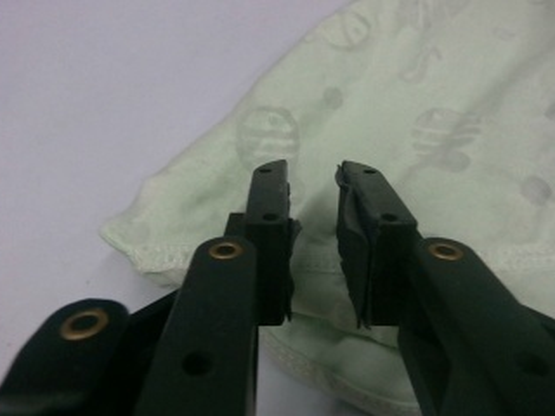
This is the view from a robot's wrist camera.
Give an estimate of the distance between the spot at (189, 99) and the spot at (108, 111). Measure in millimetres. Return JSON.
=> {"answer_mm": 38}
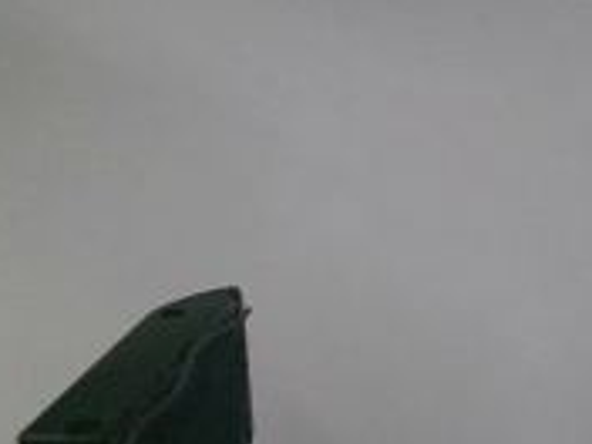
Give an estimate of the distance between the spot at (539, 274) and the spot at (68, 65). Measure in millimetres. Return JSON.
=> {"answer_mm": 150}
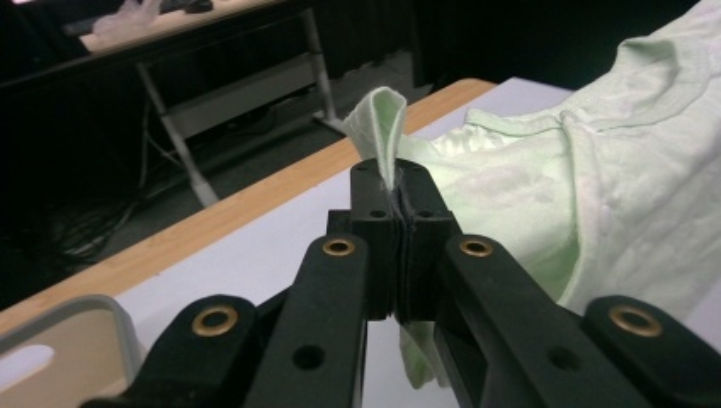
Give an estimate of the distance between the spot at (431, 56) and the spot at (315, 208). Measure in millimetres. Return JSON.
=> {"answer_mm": 1334}
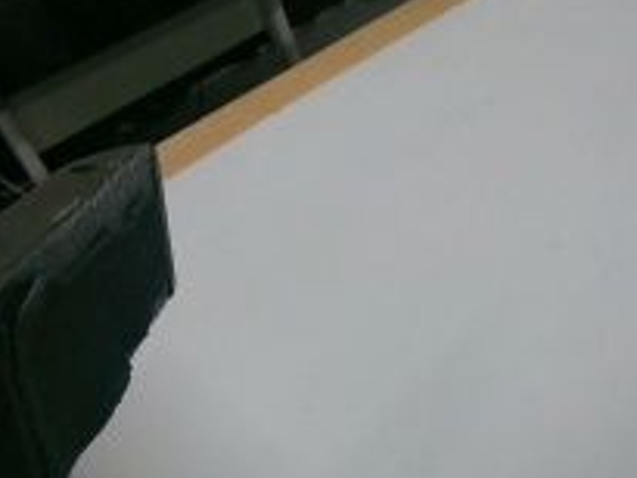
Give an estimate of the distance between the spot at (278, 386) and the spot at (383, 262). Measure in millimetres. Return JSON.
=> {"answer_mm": 79}
